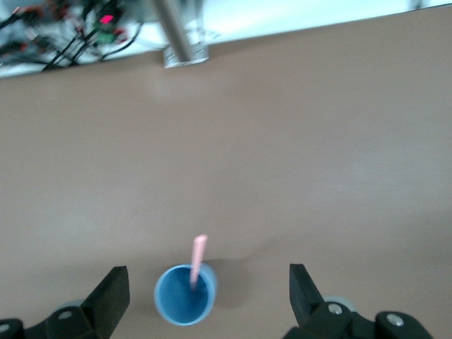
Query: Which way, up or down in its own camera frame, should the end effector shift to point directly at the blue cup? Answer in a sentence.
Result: To point right at the blue cup, the image-frame shift for the gripper is down.
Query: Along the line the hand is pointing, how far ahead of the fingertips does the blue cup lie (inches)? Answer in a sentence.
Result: The forward offset of the blue cup from the gripper's fingertips along the gripper's axis is 8.8 inches.
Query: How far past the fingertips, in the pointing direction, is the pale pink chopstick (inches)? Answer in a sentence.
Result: In the pointing direction, the distance still to close between the jaws and the pale pink chopstick is 8.4 inches.
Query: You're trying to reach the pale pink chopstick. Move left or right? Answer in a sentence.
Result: Aligning the TCP with the pale pink chopstick requires a shift to the left.
